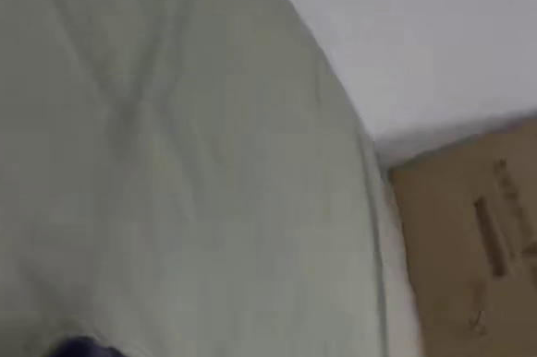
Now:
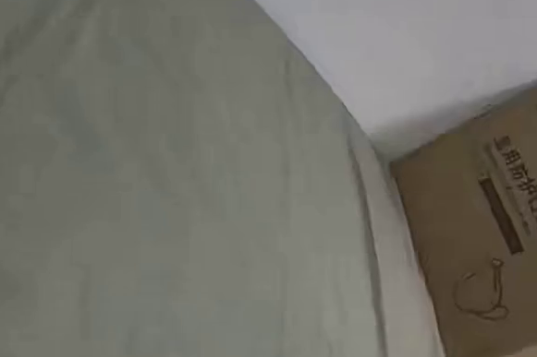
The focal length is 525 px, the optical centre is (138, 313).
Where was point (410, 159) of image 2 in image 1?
[407, 167]
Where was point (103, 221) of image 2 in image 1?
[218, 279]
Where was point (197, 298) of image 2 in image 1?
[277, 345]
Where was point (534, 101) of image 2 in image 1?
[534, 130]
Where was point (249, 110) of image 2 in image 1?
[297, 134]
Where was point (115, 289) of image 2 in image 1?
[229, 348]
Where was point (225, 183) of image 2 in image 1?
[288, 220]
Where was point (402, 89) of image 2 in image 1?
[412, 103]
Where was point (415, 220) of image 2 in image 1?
[406, 230]
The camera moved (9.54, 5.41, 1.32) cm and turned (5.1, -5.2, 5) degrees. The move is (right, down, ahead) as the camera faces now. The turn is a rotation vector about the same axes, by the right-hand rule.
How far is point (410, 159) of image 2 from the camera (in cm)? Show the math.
Same point in image 1: (407, 167)
Lens distortion: too large to triangulate
Estimated depth ≈ 116.3 cm
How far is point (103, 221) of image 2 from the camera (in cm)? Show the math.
Same point in image 1: (218, 279)
Lens distortion: small
Corrected for the turn = (218, 279) rotated by (-5.1, 5.2, -5) degrees = (266, 317)
Disparity in x = 266 - 103 = 163 px
Pixels from centre = 266 - 138 = 128 px
Depth = (focal length × move right - pixels from centre × move ahead) / disparity = (525 × 9.54 - 128 × 1.32) / 163 = (5008.5 - 168.96) / 163 = 4839.54 / 163 = 29.7 cm
